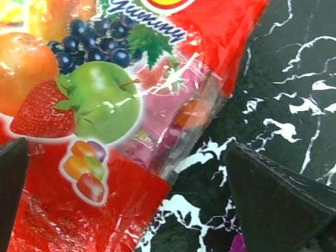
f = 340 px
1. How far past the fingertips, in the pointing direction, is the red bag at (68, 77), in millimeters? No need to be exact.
I'd say 19 millimetres.
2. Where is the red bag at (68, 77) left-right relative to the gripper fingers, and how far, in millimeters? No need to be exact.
Roughly 24 millimetres to the left for the red bag at (68, 77).
